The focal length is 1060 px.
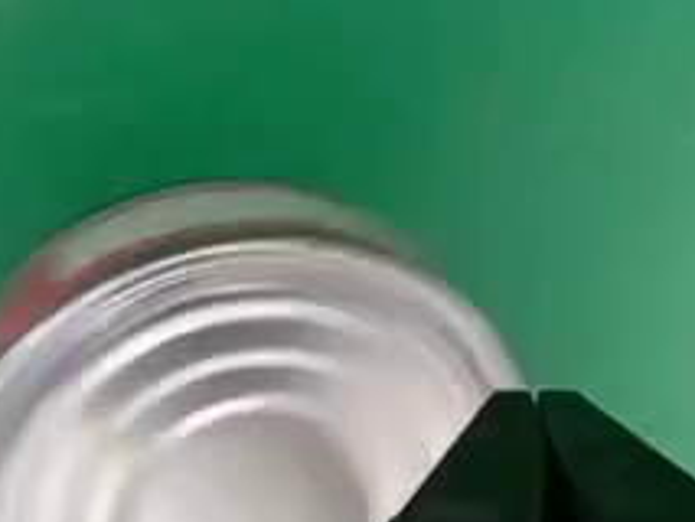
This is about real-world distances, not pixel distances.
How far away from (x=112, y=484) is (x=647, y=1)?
11.3 centimetres

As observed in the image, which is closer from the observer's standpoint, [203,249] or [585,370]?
[203,249]

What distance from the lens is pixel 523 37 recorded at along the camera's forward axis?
169mm

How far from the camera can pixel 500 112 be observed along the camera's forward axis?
17.1 cm

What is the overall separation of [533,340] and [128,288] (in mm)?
77

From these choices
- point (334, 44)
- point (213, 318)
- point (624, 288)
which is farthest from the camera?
point (624, 288)

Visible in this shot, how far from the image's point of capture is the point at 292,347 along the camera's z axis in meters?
0.143

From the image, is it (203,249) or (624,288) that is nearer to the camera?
(203,249)

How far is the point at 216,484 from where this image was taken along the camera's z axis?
14.2 cm

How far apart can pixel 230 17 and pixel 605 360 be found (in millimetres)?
90

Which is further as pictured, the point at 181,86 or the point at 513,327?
the point at 513,327

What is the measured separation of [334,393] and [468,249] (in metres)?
0.043

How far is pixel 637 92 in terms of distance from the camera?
0.581 feet

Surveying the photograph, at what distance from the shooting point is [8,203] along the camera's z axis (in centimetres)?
15.5

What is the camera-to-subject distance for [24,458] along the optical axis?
135 millimetres

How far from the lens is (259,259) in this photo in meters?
0.140

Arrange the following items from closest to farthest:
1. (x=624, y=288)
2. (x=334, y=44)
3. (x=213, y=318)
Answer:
(x=213, y=318) → (x=334, y=44) → (x=624, y=288)

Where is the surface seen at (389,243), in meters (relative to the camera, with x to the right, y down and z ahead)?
(0.007, -0.003, 0.172)

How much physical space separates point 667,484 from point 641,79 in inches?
4.37

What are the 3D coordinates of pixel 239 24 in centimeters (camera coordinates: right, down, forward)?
(-1.6, -3.5, 15.7)

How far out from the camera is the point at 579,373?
18.9 centimetres

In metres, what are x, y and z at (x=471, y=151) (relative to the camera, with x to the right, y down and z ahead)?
(0.020, -0.018, 0.172)

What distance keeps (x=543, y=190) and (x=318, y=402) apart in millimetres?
58
